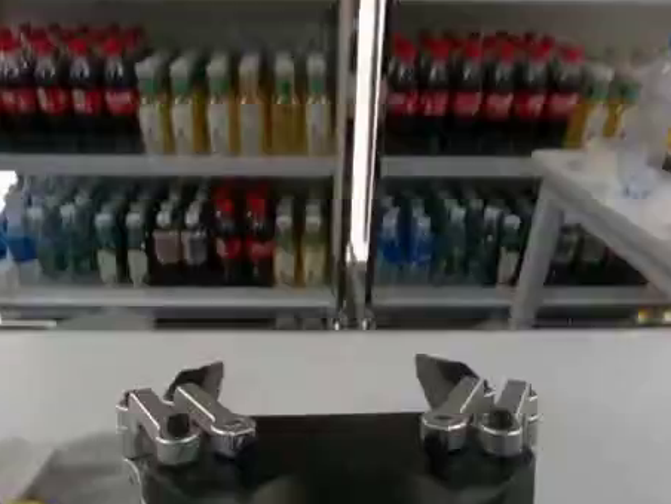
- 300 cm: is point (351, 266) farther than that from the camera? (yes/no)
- no
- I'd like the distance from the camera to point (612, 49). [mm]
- 1045 mm
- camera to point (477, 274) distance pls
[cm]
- 116.2 cm
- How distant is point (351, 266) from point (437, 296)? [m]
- 0.210 m
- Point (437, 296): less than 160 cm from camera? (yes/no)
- yes
